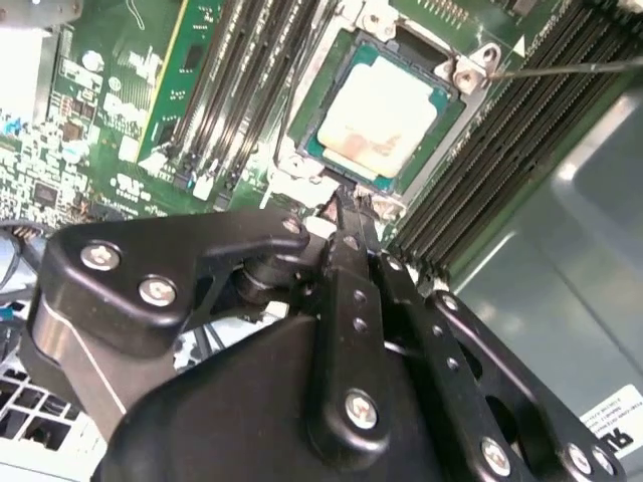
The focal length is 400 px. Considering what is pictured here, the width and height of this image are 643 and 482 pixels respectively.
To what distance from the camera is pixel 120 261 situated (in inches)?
2.78

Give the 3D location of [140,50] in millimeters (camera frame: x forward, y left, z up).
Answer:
(168, 76, 80)

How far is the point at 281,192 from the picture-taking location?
203 mm

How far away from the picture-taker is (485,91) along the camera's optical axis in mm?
174

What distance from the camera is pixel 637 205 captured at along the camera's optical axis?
15.3 cm

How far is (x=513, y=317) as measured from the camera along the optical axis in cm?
18.3

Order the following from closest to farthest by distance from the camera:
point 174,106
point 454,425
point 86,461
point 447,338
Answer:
point 454,425 → point 447,338 → point 174,106 → point 86,461

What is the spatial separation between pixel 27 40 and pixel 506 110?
0.204m

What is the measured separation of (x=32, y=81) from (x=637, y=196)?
25.1 centimetres

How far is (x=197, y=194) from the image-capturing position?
0.606 feet

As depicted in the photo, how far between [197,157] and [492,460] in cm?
16.8

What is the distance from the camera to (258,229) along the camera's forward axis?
4.09 inches

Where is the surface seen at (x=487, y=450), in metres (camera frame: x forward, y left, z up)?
(0.066, -0.028, -0.035)

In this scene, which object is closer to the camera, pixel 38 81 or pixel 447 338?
pixel 447 338

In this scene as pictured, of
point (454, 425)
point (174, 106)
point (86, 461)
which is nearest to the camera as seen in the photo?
point (454, 425)

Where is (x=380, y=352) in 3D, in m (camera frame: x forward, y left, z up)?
(0.077, -0.012, -0.022)

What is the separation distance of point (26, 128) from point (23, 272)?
0.291 ft

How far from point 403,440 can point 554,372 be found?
0.379ft

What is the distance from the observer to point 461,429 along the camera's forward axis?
6.8 centimetres

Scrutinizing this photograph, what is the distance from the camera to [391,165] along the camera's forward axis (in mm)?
185

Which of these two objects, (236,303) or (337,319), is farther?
(236,303)

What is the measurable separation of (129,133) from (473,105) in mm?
160

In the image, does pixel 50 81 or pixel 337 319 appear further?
pixel 50 81
